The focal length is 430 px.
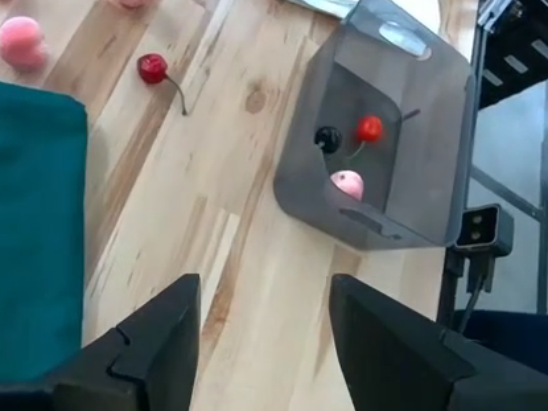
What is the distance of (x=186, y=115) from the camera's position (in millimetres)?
350

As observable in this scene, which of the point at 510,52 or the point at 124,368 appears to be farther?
the point at 510,52

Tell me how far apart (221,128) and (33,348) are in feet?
0.715

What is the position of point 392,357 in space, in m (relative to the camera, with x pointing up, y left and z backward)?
(-0.026, -0.020, -0.075)

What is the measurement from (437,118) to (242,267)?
26.2cm

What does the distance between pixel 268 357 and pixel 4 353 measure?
18.5 cm

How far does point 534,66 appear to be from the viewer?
2.551ft

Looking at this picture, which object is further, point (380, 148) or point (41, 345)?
point (380, 148)

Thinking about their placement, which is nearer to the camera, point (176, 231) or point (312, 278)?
point (176, 231)

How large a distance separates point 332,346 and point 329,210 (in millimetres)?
118

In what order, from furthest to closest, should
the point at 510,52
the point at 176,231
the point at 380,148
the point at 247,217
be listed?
the point at 510,52
the point at 380,148
the point at 247,217
the point at 176,231

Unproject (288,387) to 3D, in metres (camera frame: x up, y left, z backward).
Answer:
(-0.144, -0.011, -0.334)

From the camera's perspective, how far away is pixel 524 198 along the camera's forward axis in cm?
235.3

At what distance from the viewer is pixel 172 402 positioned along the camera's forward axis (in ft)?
0.237

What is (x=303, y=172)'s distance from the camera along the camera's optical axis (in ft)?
1.099

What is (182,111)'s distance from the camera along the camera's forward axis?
348 millimetres

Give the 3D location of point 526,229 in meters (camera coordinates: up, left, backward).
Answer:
(-0.124, -1.277, -2.289)

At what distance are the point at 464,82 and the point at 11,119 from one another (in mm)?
393

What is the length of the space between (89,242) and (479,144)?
2.318 meters

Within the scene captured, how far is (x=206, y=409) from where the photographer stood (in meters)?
0.297

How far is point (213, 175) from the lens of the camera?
0.348 m

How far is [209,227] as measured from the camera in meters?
0.334

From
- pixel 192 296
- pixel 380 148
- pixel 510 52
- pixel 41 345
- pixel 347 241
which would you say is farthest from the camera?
pixel 510 52
